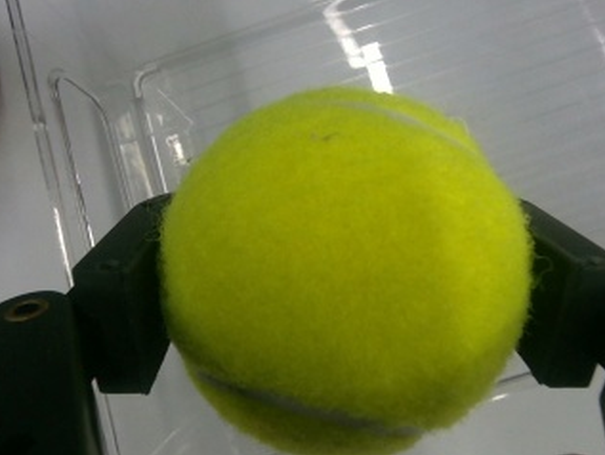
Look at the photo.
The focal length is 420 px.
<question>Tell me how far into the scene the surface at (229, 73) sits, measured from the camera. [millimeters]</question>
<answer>about 189 millimeters</answer>
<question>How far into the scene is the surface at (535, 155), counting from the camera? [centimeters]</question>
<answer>about 17.2 centimeters</answer>
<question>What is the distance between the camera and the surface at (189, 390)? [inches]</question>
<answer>about 6.8 inches</answer>
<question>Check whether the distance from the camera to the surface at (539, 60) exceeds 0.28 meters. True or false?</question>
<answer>false</answer>
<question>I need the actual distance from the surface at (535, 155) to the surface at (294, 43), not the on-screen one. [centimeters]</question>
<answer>about 11.5 centimeters</answer>
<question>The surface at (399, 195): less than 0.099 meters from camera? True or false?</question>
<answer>true</answer>
